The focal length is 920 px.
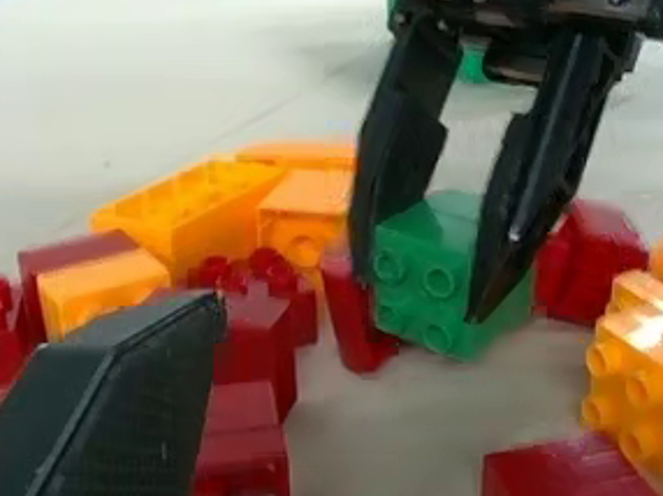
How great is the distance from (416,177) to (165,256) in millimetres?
80

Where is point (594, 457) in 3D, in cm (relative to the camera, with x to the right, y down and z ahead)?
(5.8, 4.7, 19.6)

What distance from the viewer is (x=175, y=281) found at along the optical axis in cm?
28.4

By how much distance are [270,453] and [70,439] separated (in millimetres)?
104

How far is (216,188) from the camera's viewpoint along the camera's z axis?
0.308 metres

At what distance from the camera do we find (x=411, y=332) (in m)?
0.247

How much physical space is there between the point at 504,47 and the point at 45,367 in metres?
0.192

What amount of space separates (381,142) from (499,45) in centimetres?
4.2

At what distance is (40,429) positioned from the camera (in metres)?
0.069

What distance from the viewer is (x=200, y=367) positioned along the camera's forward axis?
9.7cm

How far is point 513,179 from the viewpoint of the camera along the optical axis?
22.2 cm

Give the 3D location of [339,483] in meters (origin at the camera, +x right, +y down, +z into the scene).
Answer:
(0.002, 0.056, 0.218)

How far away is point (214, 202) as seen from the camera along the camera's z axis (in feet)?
0.980

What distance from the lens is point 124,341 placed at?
3.21 inches

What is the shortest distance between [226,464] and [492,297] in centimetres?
9.1

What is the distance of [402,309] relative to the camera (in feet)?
0.802

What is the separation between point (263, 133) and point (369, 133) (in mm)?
234

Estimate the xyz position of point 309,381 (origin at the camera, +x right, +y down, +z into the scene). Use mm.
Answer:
(-6, 37, 257)
